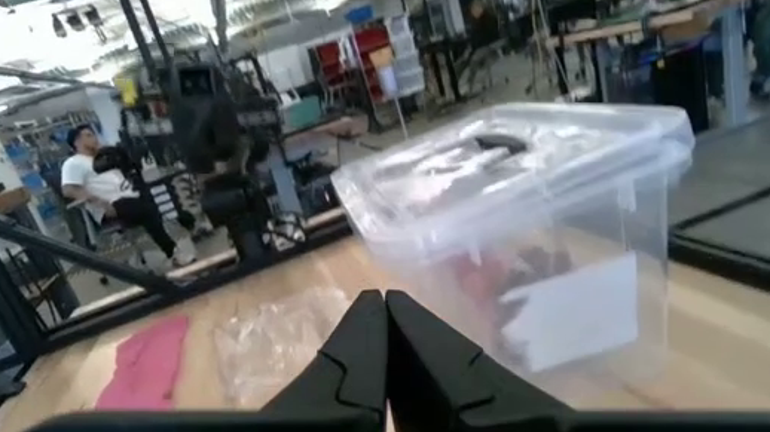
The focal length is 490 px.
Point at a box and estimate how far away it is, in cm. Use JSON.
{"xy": [507, 210], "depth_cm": 24.8}
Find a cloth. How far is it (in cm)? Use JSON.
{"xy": [140, 386], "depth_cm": 52.7}
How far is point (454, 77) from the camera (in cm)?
510.1
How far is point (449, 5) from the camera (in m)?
4.899
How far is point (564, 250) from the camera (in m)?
0.266
